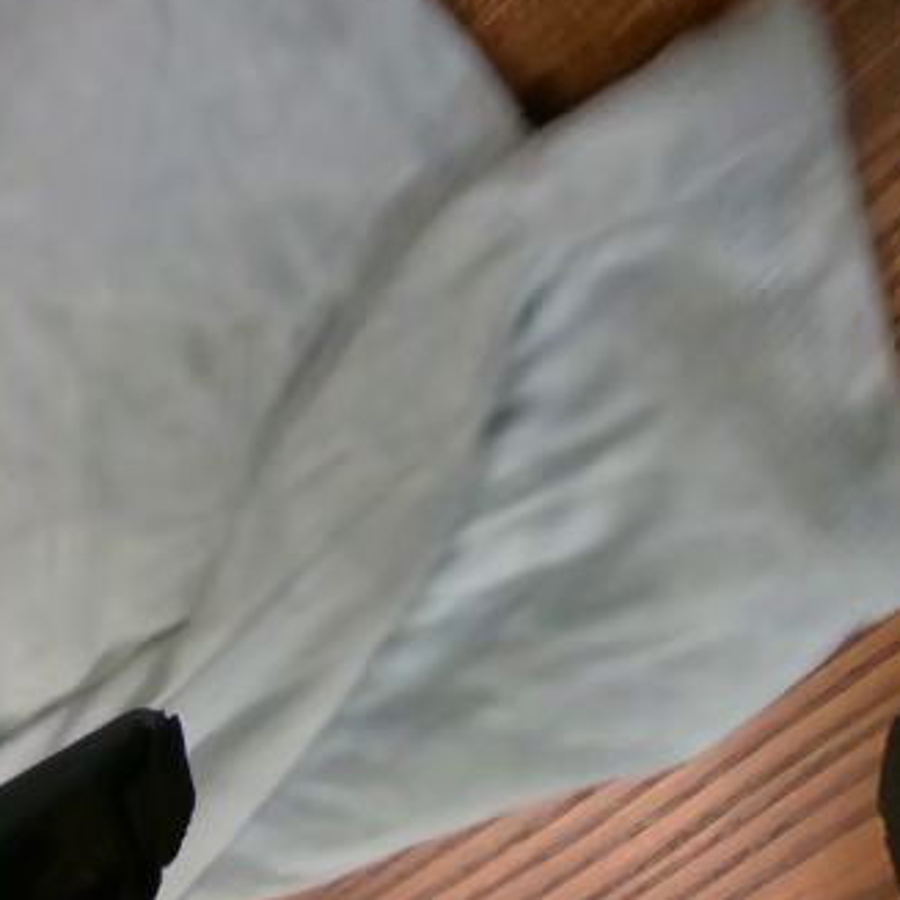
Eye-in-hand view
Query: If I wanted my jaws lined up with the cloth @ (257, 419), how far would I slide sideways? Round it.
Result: The horizontal offset in the image from the tool tip to the cloth @ (257, 419) is 6 centimeters to the left.
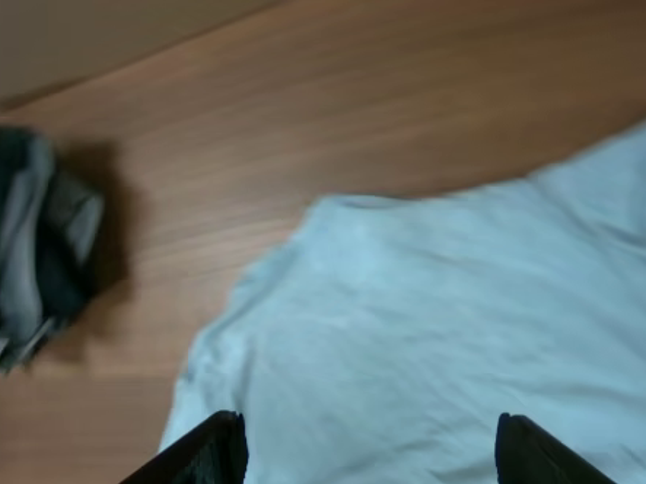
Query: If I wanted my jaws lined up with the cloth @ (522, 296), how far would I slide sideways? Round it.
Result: The horizontal offset in the image from the tool tip to the cloth @ (522, 296) is 12 centimeters to the right.
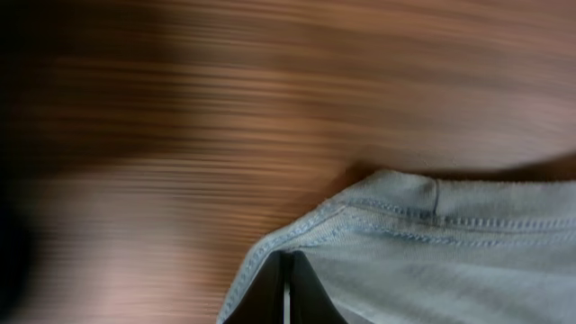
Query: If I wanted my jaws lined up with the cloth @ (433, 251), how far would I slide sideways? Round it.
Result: The horizontal offset in the image from the tool tip to the cloth @ (433, 251) is 5 centimeters to the right.
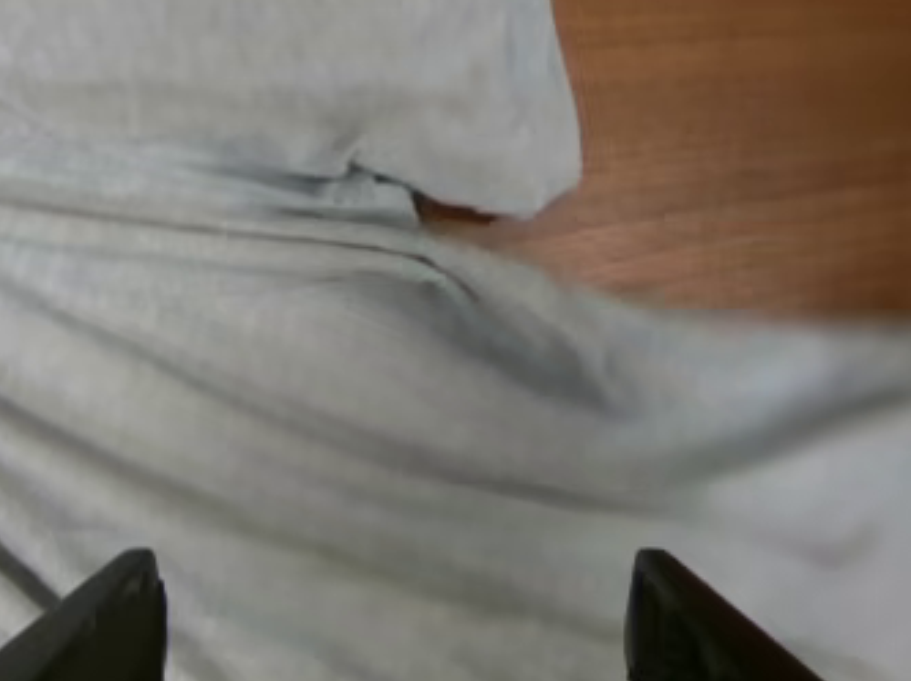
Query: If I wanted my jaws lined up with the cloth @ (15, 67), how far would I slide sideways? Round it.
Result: The horizontal offset in the image from the tool tip to the cloth @ (15, 67) is 10 centimeters to the left.
